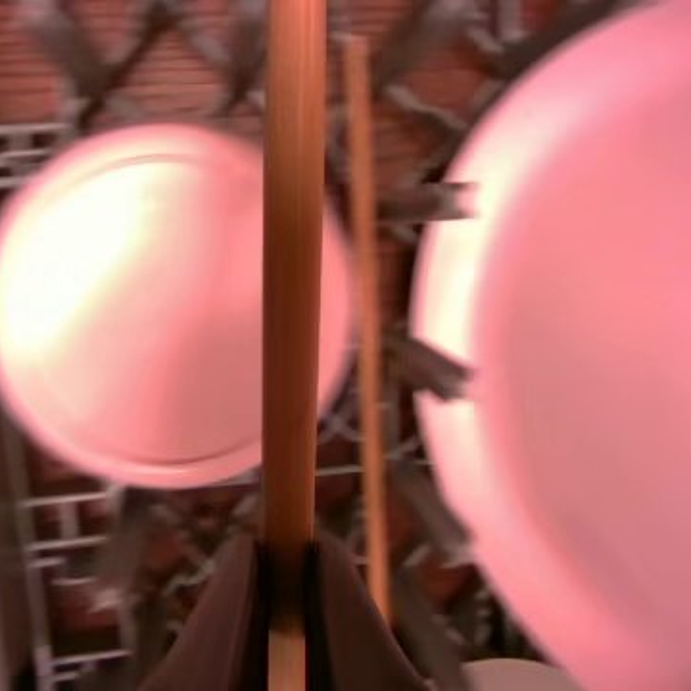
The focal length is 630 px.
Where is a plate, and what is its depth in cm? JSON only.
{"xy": [118, 285], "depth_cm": 16.1}
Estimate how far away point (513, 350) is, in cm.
22.2
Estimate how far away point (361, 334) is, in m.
0.250
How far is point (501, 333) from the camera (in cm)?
22.0
